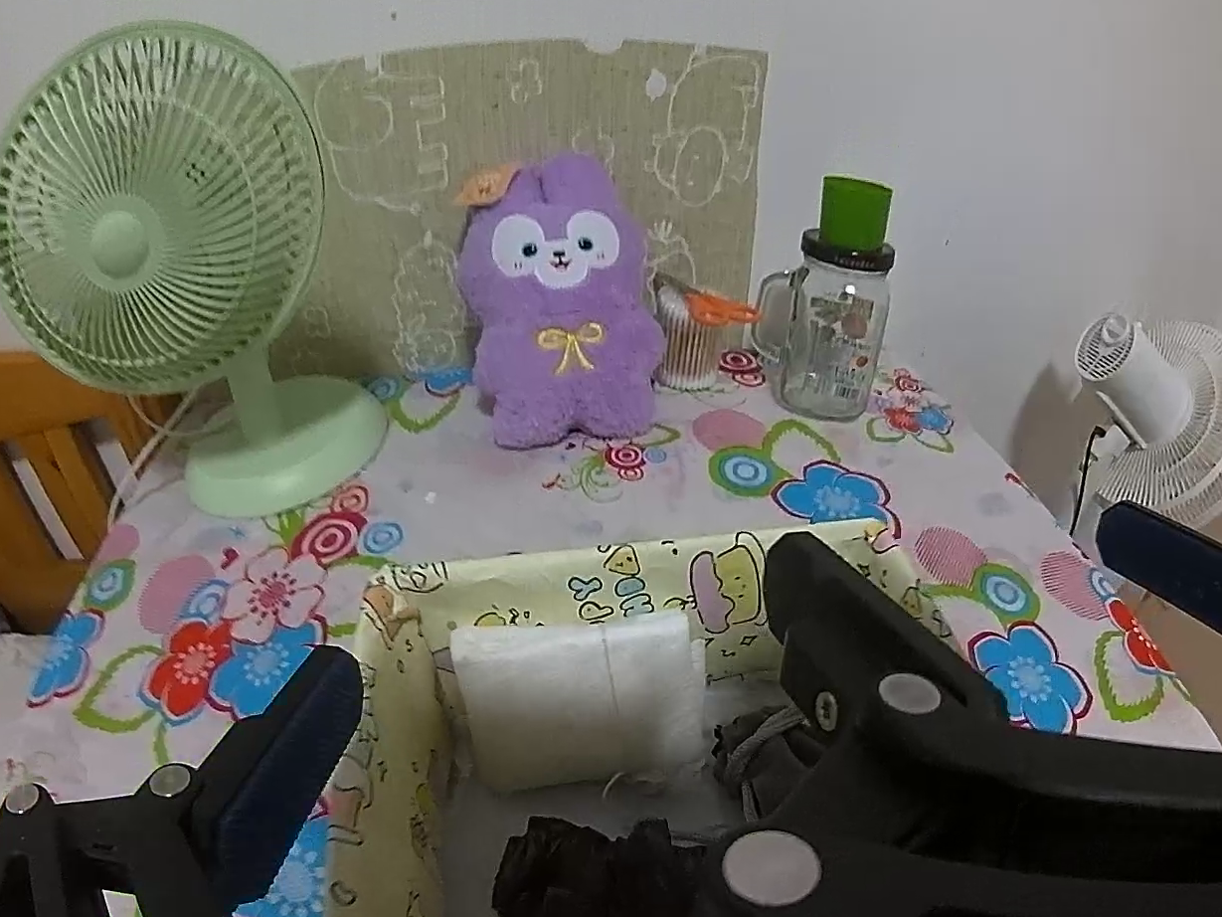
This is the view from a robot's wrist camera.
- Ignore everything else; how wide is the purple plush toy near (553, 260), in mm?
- 122mm
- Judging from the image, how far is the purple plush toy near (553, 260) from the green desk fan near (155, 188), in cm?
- 26.7cm
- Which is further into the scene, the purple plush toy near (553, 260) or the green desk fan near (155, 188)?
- The purple plush toy
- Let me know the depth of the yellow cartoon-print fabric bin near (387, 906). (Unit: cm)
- 12.8cm
